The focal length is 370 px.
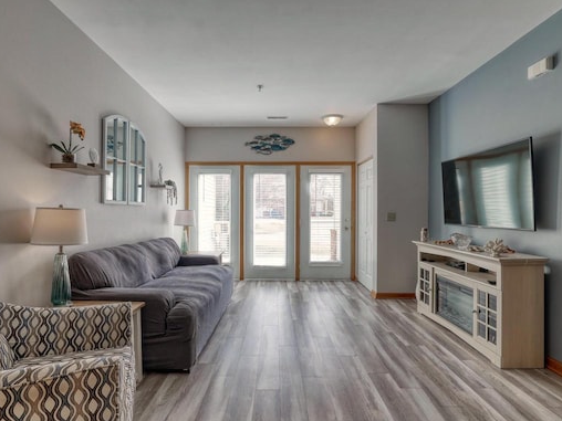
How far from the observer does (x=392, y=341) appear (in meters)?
3.42

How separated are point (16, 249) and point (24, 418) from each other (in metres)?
1.42

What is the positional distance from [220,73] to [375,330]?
3098mm

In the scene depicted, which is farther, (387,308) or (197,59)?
(387,308)

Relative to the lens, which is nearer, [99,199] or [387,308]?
[99,199]

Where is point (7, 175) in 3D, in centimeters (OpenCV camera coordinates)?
(-163, -21, 219)

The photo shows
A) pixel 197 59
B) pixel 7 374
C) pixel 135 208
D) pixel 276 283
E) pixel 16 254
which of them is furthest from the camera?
pixel 276 283

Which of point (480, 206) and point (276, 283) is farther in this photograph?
point (276, 283)

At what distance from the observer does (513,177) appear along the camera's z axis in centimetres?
318

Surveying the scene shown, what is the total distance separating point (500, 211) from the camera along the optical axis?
3365 millimetres

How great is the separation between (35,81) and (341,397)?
114 inches

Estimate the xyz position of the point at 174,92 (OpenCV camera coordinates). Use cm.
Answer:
(-131, -145, 458)

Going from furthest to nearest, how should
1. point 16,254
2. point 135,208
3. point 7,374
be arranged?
point 135,208, point 16,254, point 7,374

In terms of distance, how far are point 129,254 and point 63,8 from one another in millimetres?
2076

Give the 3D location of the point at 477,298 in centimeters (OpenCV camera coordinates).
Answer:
(169, 76, 324)

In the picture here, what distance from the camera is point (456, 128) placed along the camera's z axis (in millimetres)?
4423

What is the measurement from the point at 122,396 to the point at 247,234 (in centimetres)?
501

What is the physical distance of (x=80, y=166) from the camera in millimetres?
2686

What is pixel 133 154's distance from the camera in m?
4.10

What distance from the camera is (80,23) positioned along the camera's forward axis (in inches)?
115

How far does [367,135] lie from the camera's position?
5.64 meters

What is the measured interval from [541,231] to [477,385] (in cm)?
133

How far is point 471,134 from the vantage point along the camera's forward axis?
4.08 metres
